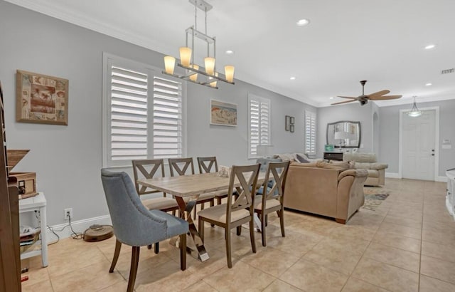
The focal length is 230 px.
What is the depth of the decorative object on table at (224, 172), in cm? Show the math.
Endpoints: (218, 170), (230, 172)
Physical span ≈ 15.9 cm
Span in the image = √((230 − 218)² + (172 − 170)²) = 12 px
Depth = focal length × physical span ÷ span in the image = 230 × 15.9 ÷ 12 = 304.8 cm
